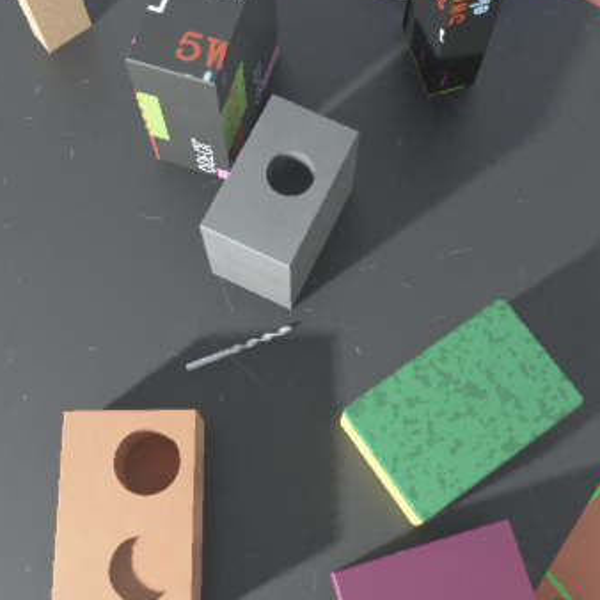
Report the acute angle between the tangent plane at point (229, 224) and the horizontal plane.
Approximately 0 deg.
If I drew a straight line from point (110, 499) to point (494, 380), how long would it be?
Approximately 6.6 inches.
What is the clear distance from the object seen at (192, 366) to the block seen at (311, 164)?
Approximately 0.3 inches.
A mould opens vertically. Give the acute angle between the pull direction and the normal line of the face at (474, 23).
Approximately 90 deg.
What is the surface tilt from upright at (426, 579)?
Approximately 90 deg.
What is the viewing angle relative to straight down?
Approximately 16 deg.
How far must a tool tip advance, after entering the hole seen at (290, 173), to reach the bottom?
Approximately 0.8 inches.
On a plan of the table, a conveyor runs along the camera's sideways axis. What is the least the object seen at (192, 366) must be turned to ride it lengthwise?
Approximately 22 deg.
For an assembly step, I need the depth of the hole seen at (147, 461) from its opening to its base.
Approximately 0.9 inches.
